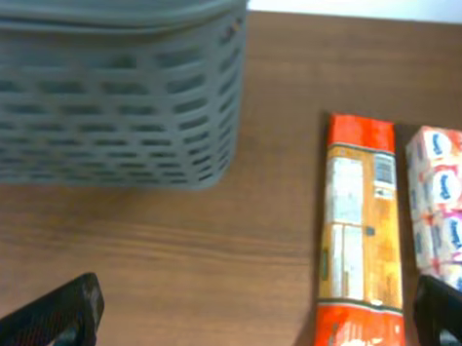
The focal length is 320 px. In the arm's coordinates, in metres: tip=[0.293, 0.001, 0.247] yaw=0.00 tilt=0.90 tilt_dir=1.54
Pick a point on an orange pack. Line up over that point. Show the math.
Orange pack: at (360, 298)
Spot straight below the gripper: (249, 321)
Offset right in the picture ≈ 0.106 m
Offset up in the picture ≈ 0.019 m
Picture right, in the arm's axes = (cos(yaw), sin(yaw)) = (cos(0.00), sin(0.00)) = (1.000, 0.000)
Picture up, in the arm's axes = (-sin(yaw), cos(yaw)) = (0.000, 1.000)
Move = offset right × picture right + offset up × picture up = 0.106 × (1.000, 0.000) + 0.019 × (0.000, 1.000) = (0.106, 0.019) m
New position = tip + move = (0.293, 0.001) + (0.106, 0.019) = (0.399, 0.020) m
Length of the move = √(0.106² + 0.019²) = 0.108 m
Lined up already (within 0.02 m)? 0.108 ≥ 0.02, so no
